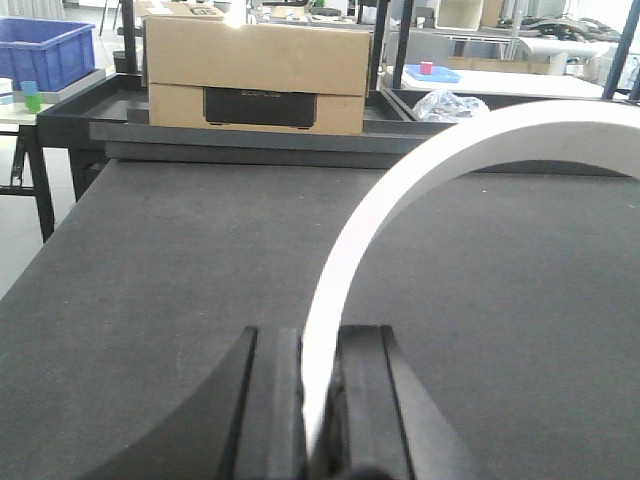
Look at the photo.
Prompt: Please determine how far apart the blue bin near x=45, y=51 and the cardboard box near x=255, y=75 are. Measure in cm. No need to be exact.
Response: 87 cm

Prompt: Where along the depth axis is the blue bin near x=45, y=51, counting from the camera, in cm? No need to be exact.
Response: 153 cm

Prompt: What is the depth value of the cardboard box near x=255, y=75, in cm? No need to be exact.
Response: 104 cm

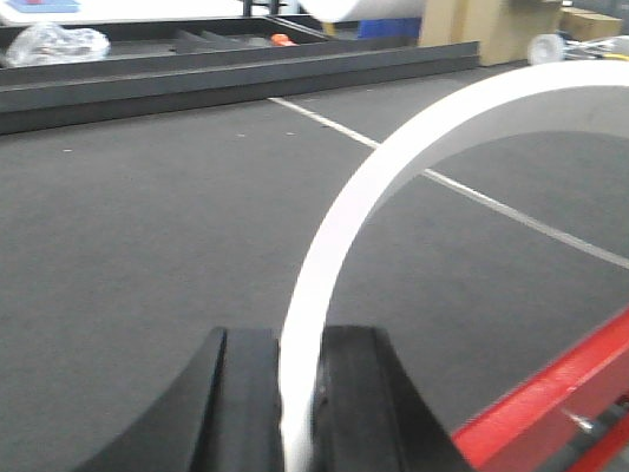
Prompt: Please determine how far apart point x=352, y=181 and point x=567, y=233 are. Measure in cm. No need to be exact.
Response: 73 cm

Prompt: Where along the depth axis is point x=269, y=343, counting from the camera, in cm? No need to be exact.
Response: 11 cm

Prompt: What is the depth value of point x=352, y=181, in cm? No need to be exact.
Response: 24 cm

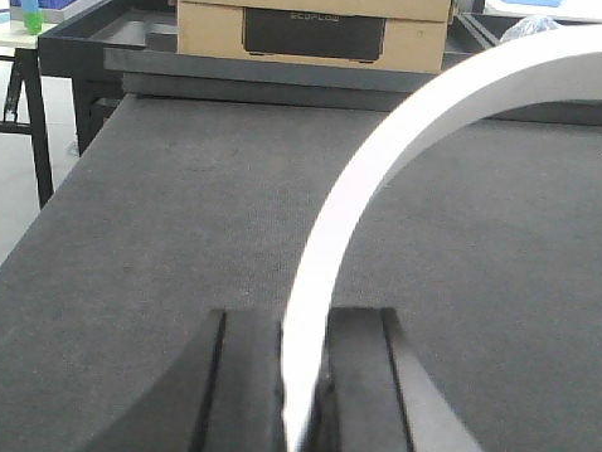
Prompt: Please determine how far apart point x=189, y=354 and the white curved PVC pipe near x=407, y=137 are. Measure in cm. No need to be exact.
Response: 7 cm

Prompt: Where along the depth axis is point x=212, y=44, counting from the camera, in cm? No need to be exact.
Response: 105 cm

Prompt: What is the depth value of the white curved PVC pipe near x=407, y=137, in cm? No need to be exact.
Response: 13 cm

